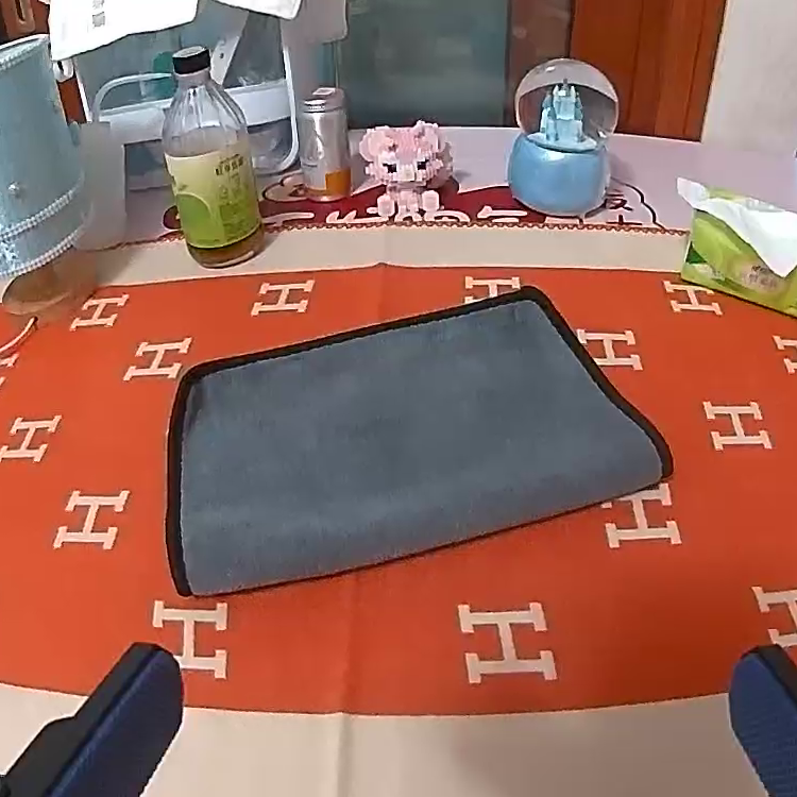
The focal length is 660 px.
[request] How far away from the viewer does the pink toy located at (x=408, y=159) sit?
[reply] 57.2 cm
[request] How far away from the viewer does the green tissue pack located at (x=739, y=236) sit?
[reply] 48.0 cm
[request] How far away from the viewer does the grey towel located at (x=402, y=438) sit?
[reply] 41.0 cm
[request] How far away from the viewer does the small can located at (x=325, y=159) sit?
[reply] 59.5 cm
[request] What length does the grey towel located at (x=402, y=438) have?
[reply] 29.7 cm
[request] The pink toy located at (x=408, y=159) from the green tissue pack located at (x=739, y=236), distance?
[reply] 30.9 cm
